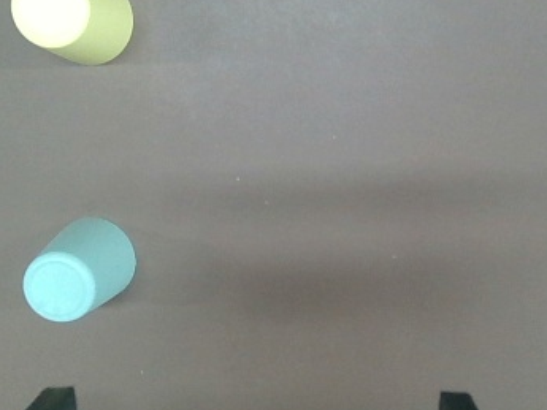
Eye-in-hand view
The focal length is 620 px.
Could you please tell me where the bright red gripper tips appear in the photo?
The gripper tips are actually black rather than bright red, and they appear along the bottom edge of the photo.

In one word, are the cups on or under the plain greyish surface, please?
On

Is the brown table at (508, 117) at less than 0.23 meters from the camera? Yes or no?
No.

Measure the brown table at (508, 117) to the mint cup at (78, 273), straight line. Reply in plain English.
I'd say 0.375 meters.

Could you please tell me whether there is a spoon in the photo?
No, there is no spoon in view.

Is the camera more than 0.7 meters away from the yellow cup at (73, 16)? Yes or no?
No.

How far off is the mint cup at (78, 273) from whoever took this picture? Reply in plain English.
Somewhere near 0.474 meters.

